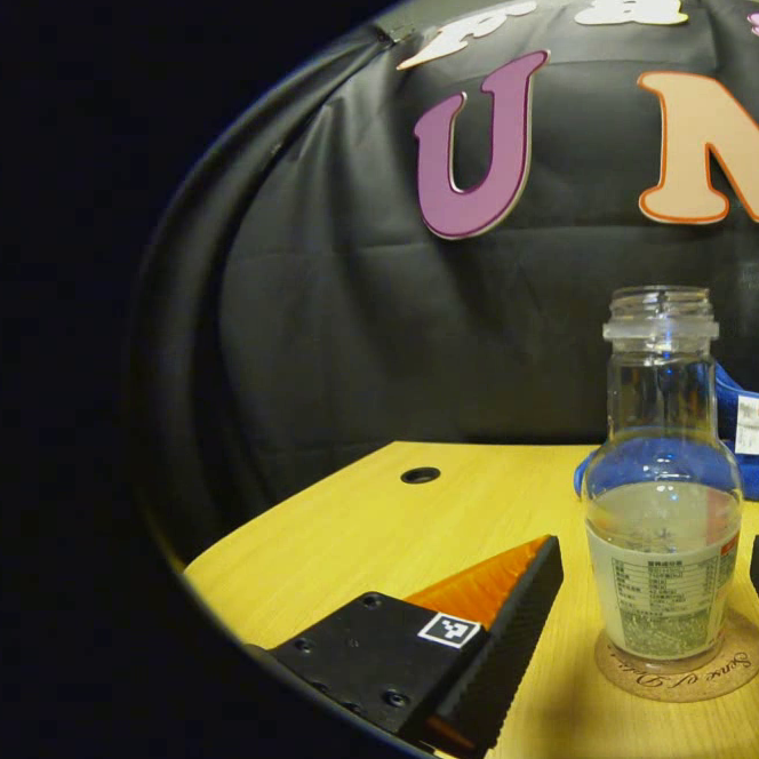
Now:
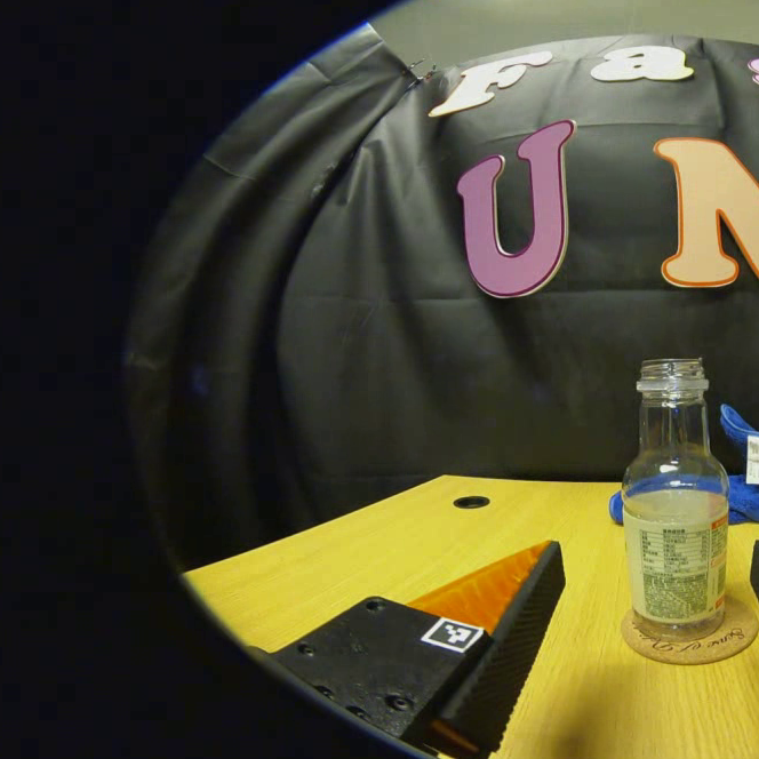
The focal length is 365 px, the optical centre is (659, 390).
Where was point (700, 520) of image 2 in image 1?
[700, 548]
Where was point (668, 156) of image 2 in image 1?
[653, 87]
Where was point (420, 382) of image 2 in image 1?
[365, 339]
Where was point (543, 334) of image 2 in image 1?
[498, 277]
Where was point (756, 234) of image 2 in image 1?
[749, 172]
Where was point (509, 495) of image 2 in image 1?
[462, 464]
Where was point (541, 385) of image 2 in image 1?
[496, 337]
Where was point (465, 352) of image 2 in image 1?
[413, 302]
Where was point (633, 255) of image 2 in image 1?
[607, 189]
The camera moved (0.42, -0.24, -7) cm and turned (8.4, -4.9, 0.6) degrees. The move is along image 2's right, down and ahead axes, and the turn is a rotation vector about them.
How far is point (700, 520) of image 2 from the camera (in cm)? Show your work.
Same point in image 1: (700, 548)
Lens distortion: too large to triangulate
Depth by eye ≈ 16.2 cm
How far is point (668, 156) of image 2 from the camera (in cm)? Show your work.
Same point in image 1: (653, 87)
Lens distortion: too large to triangulate
Depth by eye ≈ 48.9 cm
